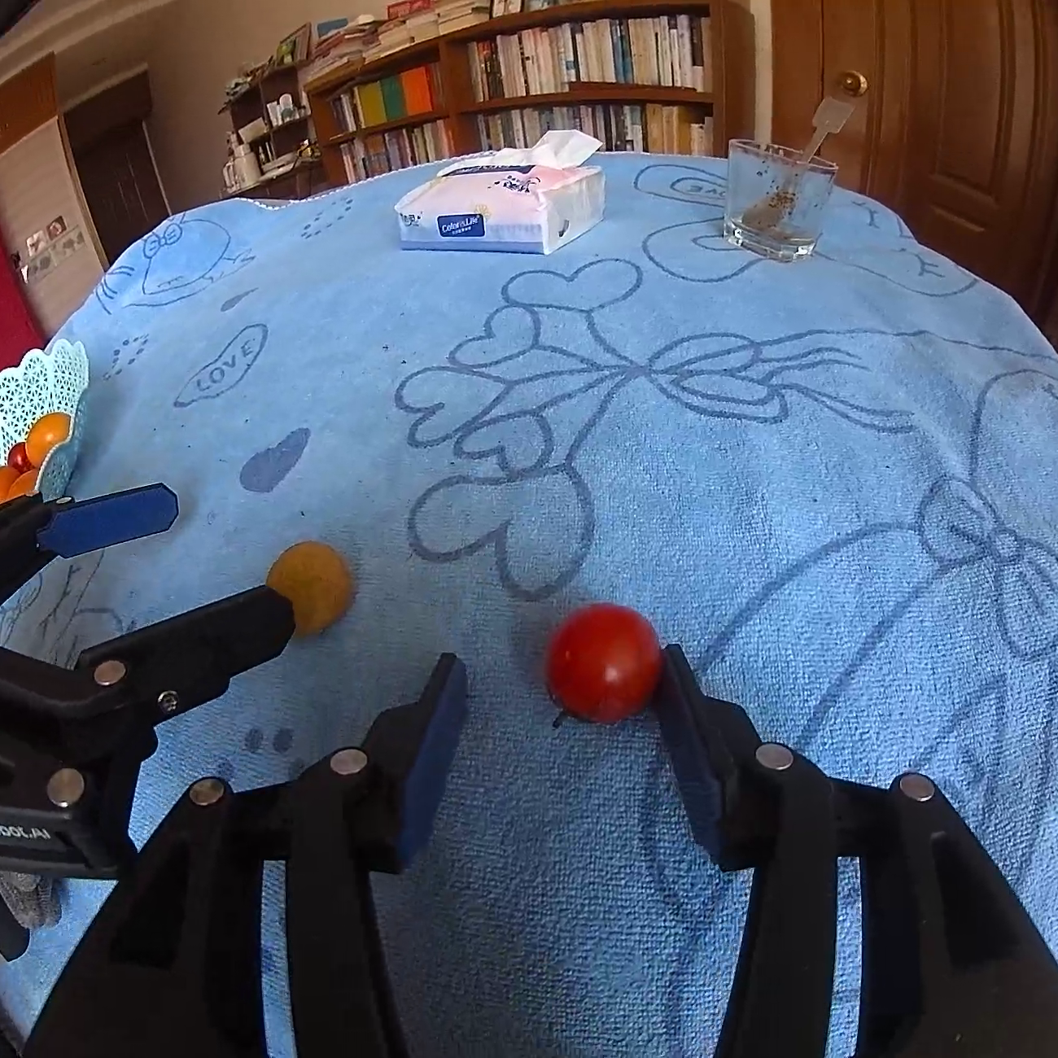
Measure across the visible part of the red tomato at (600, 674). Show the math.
Real size ~ 2.7 cm
Edge pixels: (592, 719), (615, 604)
Size in pixels = sqrt((615 - 592)**2 + (719 - 604)**2) = 117 px
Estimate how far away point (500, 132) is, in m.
1.11
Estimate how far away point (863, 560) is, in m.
0.13
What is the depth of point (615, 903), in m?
0.09
